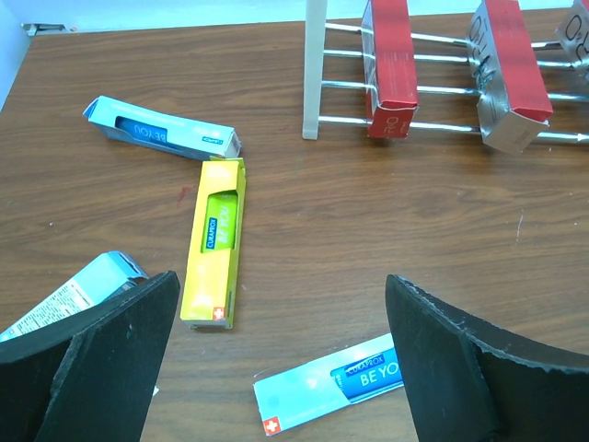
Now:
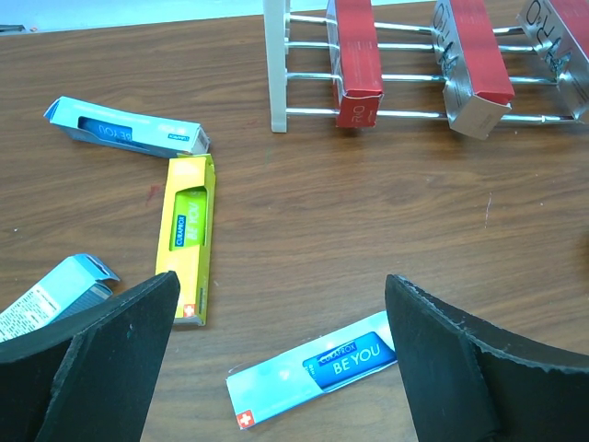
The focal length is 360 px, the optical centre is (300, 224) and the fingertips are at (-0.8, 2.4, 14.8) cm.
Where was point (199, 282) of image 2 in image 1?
[229, 285]
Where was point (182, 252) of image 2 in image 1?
[213, 255]
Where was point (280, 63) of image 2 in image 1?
[316, 70]
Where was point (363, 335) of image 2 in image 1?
[391, 348]
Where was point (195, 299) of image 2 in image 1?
[225, 303]
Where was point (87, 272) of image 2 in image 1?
[120, 269]
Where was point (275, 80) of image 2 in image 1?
[310, 87]
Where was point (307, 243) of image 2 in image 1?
[336, 252]
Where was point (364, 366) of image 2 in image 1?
[391, 379]
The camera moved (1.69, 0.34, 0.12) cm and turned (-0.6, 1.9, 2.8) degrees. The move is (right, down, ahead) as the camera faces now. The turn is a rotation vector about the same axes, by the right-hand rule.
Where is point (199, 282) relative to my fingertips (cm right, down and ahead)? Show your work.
Match in image 1: (229, 285)
Lens distortion: small
Without the rotation = (229, 285) rotated by (0.6, -1.9, -2.8) degrees = (220, 285)
Parallax in x = 220 − 199 = 21 px
Pixels from centre = 220 − 300 = -80 px
Depth = (focal length × move right − pixels from centre × move ahead) ÷ parallax = (360 × 1.69 − (-80) × 0.12) ÷ 21 = (608.4 − (-9.6)) ÷ 21 = 618 ÷ 21 = 29.4 cm
Right of the camera = (x − centre x) × depth ÷ focal length = (199 − 300) × 29.4 ÷ 360 = -8.2 cm
Down from the camera = (y − centre y) × depth ÷ focal length = (282 − 224) × 29.4 ÷ 360 = 4.7 cm
Offset = (right, down, depth) − fingertips = (-8.2, 4.7, 29.4) − (-0.8, 2.4, 14.8) = (-7.4, 2.3, 14.6) cm
Between the fingers? no
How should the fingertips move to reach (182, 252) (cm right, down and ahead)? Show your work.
Match in image 1: (213, 255)
Lens distortion: small
Without the rotation = (213, 255) rotated by (0.6, -1.9, -2.8) degrees = (202, 256)
Parallax in x = 202 − 182 = 20 px
Pixels from centre = 202 − 300 = -98 px
Depth = (focal length × move right − pixels from centre × move ahead) ÷ parallax = (360 × 1.69 − (-98) × 0.12) ÷ 20 = (608.4 − (-11.76)) ÷ 20 = 620.16 ÷ 20 = 31.0 cm
Right of the camera = (x − centre x) × depth ÷ focal length = (182 − 300) × 31.0 ÷ 360 = -10.2 cm
Down from the camera = (y − centre y) × depth ÷ focal length = (252 − 224) × 31.0 ÷ 360 = 2.4 cm
Offset = (right, down, depth) − fingertips = (-10.2, 2.4, 31.0) − (-0.8, 2.4, 14.8) = (-9.4, 0.0, 16.2) cm
Between the fingers? no
